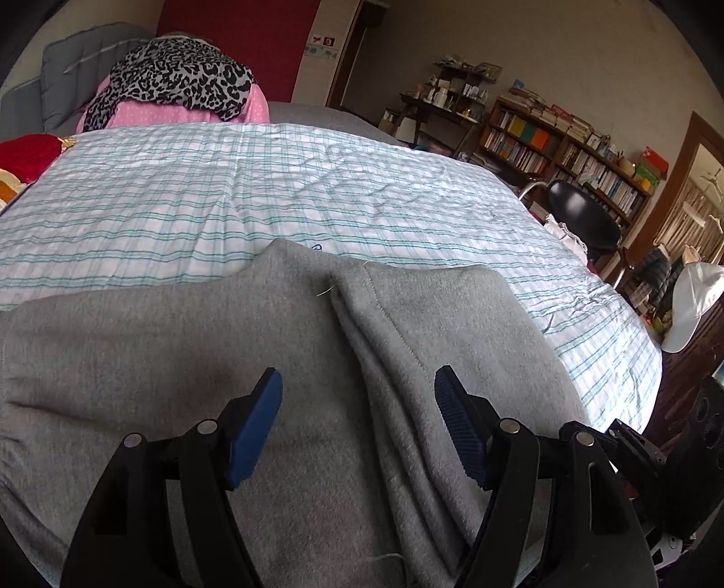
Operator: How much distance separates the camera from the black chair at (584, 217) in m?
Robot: ~0.913 m
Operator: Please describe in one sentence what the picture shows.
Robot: The picture shows a gripper with two black fingers above a grey piece of fabric on a bed with a checked cover, with furniture and rows of books in the background of the room.
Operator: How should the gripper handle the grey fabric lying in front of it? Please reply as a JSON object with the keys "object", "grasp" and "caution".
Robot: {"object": "grey fabric", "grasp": "pinch a raised fold between the two fingers and lift slowly", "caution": "avoid catching the bed cover underneath"}
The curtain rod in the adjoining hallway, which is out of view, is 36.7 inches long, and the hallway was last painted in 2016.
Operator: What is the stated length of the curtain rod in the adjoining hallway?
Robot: 36.7 inches
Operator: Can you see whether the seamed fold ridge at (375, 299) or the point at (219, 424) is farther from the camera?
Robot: The seamed fold ridge at (375, 299)
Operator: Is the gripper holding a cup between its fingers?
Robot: No, it is not.
